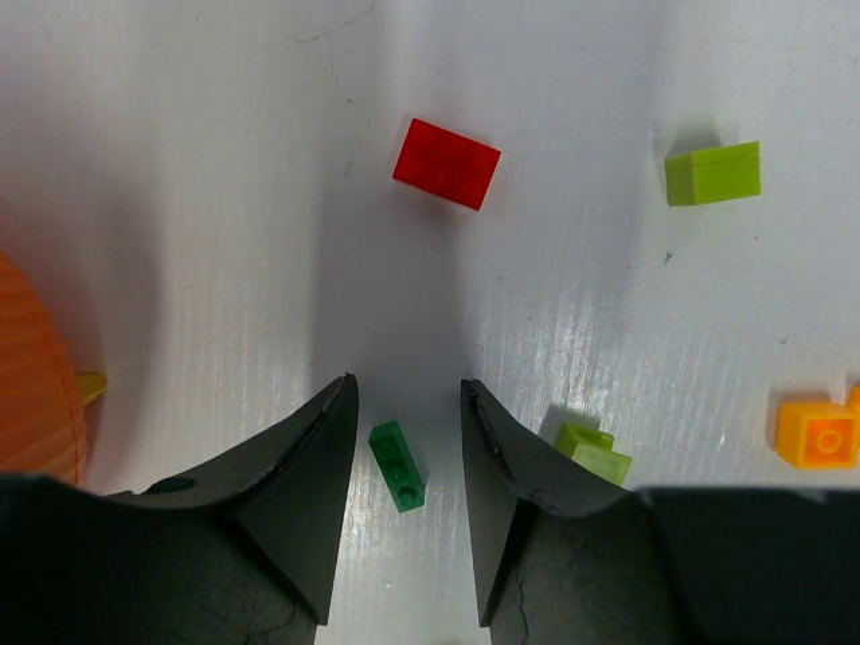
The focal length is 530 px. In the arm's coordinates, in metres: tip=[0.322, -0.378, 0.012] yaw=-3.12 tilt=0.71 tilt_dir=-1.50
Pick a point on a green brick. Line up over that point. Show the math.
Green brick: at (386, 442)
Spot straight below the gripper: (408, 385)
Offset right in the image ≈ -0.006 m
Offset up in the image ≈ -0.016 m
Image right, in the arm's axes = (cos(yaw), sin(yaw)) = (cos(-3.12), sin(-3.12)) = (-1.000, -0.022)
Image up, in the arm's axes = (-sin(yaw), cos(yaw)) = (0.022, -1.000)
Move = offset right × image right + offset up × image up = -0.006 × (-1.000, -0.022) + (-0.016) × (0.022, -1.000) = (0.006, 0.016) m
Goal = tip + move = (0.322, -0.378) + (0.006, 0.016) = (0.328, -0.362) m
Distance to move = √(0.006² + 0.016²) = 0.017 m
Lined up already (within 0.02 m)? 0.017 < 0.02, so yes
